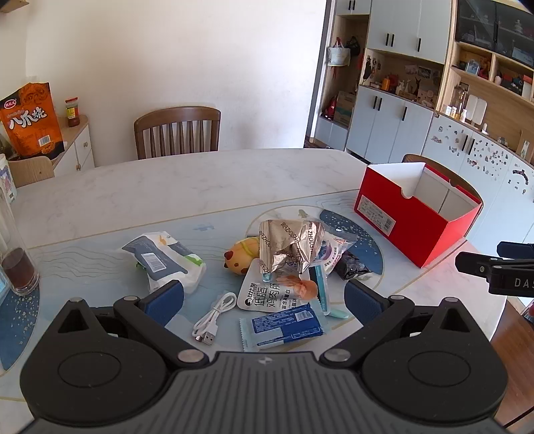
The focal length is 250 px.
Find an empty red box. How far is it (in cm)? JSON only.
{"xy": [417, 214], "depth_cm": 39.0}
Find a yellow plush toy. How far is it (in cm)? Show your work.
Pixel: (242, 255)
Edges: (229, 269), (256, 236)
Span in the image = sqrt((256 - 229)**2 + (269 - 236)**2) = 43 px
Real span ~ 6.0 cm
Depth = focal length * real span / span in the image = 250 * 6.0 / 43 = 34.9 cm
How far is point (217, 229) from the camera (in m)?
0.433
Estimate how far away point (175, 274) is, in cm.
28.2
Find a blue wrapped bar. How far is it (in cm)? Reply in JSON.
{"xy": [284, 326], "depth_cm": 27.3}
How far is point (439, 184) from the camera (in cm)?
56.1
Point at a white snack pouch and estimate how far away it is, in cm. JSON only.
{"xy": [269, 295], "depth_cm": 31.1}
